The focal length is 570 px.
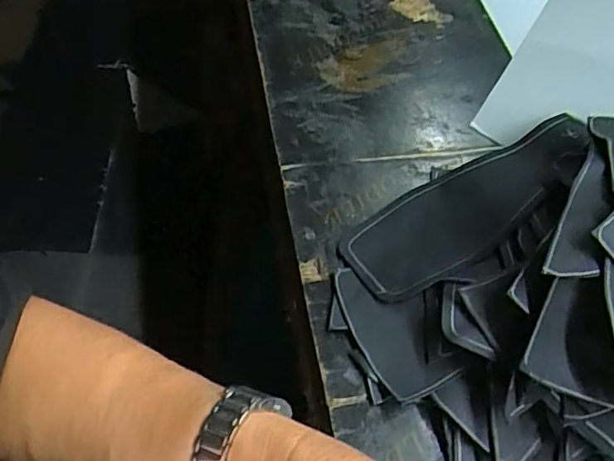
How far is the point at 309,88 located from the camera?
463 millimetres

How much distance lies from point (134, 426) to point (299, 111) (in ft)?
0.903

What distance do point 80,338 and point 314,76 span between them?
0.927ft

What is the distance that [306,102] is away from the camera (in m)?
0.457

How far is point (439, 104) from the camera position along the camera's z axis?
18.09 inches

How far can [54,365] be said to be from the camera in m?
0.275

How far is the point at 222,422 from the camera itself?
0.248 m

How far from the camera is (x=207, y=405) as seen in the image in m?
0.255

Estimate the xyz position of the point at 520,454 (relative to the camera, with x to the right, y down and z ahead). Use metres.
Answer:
(0.114, 0.120, 0.305)

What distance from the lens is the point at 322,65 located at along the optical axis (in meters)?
0.475

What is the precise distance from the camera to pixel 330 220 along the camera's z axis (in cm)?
40.3

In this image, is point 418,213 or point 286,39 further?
point 286,39

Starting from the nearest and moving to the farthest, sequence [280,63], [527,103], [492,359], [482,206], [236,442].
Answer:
1. [236,442]
2. [492,359]
3. [482,206]
4. [527,103]
5. [280,63]

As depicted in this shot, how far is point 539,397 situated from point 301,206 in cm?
19.7

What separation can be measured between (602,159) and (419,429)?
18.6 cm

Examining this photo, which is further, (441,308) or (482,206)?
(482,206)

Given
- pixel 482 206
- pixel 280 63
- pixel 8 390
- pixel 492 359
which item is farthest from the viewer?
pixel 280 63

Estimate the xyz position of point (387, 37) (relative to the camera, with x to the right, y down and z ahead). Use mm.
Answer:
(70, -168, 497)

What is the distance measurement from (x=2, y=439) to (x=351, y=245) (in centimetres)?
22.8

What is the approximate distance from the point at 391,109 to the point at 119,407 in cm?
30.6

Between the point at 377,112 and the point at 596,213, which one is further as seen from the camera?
the point at 377,112

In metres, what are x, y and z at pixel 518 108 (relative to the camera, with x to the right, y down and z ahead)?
(0.160, -0.093, 0.432)

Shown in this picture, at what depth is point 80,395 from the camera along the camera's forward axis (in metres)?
0.266
